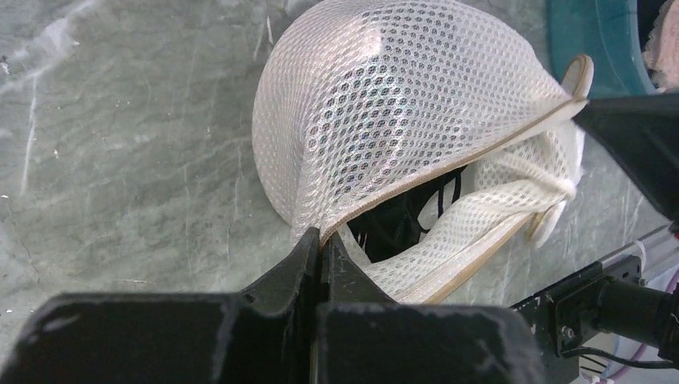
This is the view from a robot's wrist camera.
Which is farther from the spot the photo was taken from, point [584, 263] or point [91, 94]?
Of the pair point [584, 263] and point [91, 94], the one farther out is point [584, 263].

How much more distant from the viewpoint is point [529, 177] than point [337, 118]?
Seen from the camera, point [529, 177] lies further off than point [337, 118] by about 54 millimetres.

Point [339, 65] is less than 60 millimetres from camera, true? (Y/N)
N

